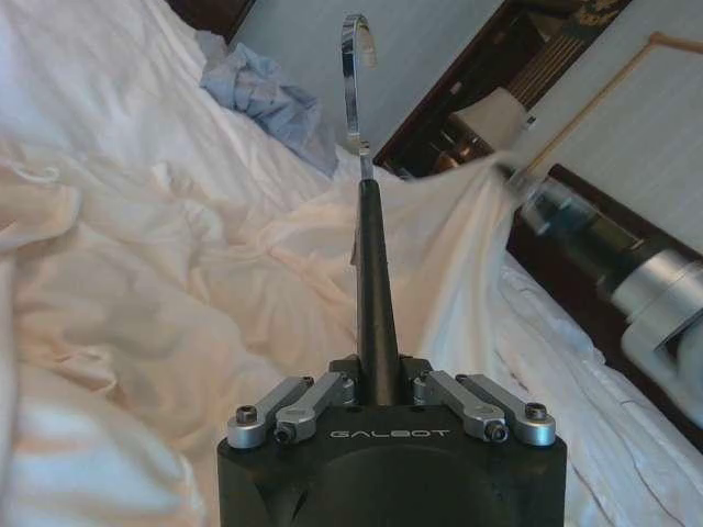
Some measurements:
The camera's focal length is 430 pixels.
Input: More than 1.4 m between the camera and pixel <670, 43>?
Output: Yes
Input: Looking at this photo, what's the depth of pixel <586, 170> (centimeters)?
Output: 221.1 cm
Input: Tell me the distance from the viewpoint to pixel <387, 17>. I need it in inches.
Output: 125.0 in
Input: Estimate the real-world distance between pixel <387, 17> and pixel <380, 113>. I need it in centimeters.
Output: 70.5 cm
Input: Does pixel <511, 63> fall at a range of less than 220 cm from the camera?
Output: No
